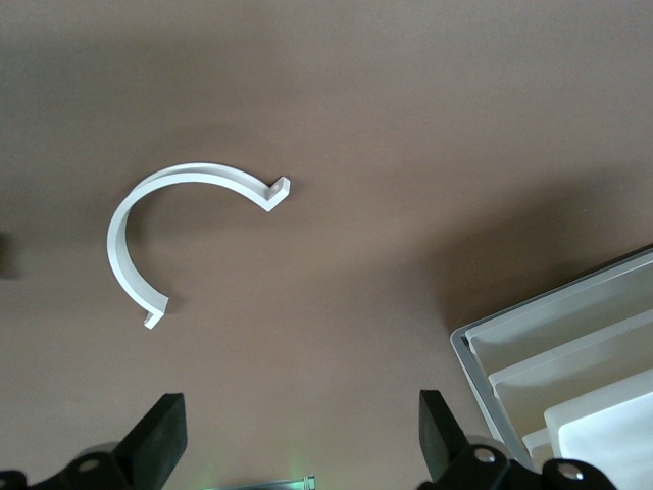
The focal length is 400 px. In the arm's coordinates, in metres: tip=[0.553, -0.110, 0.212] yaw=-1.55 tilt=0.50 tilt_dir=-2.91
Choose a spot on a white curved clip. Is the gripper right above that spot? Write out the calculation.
White curved clip: pixel (222, 176)
Spot straight below the gripper: (288, 196)
Error right in the picture ≈ -0.051 m
Error up in the picture ≈ 0.020 m
Picture right, in the arm's axes = (cos(yaw), sin(yaw)) = (cos(-1.55), sin(-1.55)) = (0.021, -1.000)
Picture up, in the arm's axes = (-sin(yaw), cos(yaw)) = (1.000, 0.021)
Move = error right × picture right + error up × picture up = -0.051 × (0.021, -1.000) + 0.020 × (1.000, 0.021) = (0.019, 0.051) m
New position = tip + move = (0.553, -0.110) + (0.019, 0.051) = (0.572, -0.059) m
Length of the move = √(0.019² + 0.051²) = 0.054 m
Lined up (within 0.02 m)? 0.054 ≥ 0.02, so no
